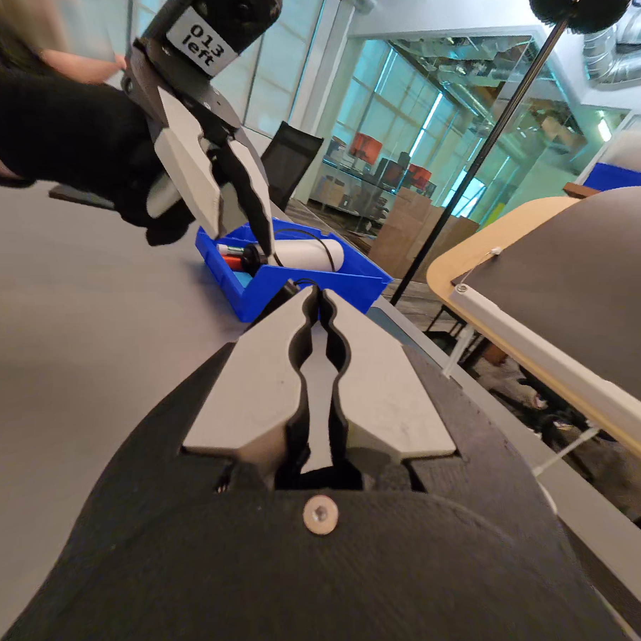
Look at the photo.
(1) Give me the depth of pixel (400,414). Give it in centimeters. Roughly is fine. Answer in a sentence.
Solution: From the lens, pixel (400,414) is about 7 cm away.
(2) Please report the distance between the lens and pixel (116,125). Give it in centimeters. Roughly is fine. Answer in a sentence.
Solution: In this image, the depth of pixel (116,125) is roughly 19 cm.
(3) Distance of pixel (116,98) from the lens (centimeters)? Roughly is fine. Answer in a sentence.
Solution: From where the picture was taken, pixel (116,98) is about 20 cm away.
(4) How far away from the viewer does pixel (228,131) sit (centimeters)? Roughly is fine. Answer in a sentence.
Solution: Pixel (228,131) has a depth from the camera of 22 cm.
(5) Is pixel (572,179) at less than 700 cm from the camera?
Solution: yes
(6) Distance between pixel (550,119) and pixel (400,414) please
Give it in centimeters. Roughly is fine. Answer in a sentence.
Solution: Going straight from pixel (550,119) to pixel (400,414) covers 577 cm.
